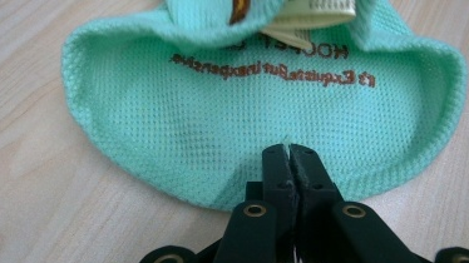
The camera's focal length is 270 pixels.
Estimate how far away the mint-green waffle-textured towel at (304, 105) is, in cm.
10.0
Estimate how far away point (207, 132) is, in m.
0.100
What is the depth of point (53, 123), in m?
0.114
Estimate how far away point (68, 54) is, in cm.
9.3
